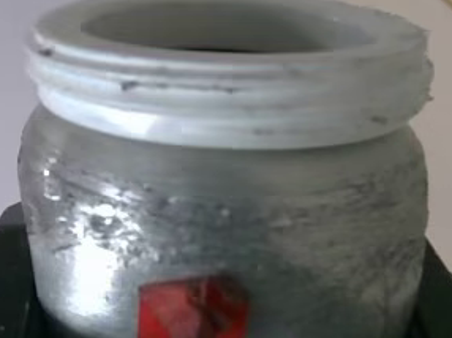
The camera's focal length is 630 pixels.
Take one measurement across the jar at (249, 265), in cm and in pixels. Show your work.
Actual span ≈ 4.0 cm
Endpoints: (33, 258), (420, 272)
Span in pixels = √((420 − 33)² + (272 − 258)²) = 387 px
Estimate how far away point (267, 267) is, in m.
0.06
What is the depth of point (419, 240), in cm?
6.5
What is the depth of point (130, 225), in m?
0.06
